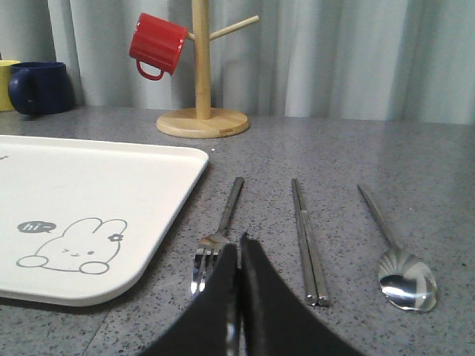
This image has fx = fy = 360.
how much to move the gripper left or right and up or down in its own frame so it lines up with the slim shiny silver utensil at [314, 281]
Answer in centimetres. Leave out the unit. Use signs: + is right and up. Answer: (+5.0, -8.7)
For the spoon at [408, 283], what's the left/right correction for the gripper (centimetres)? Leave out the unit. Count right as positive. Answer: +10.9
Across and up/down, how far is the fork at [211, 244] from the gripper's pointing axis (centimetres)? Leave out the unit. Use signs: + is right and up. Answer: (-2.1, -7.2)
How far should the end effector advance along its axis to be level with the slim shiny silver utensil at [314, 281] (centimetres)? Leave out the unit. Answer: 10.8
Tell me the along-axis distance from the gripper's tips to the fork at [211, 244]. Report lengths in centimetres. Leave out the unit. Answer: 12.9
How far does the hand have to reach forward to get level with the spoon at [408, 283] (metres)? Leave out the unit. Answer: 0.102
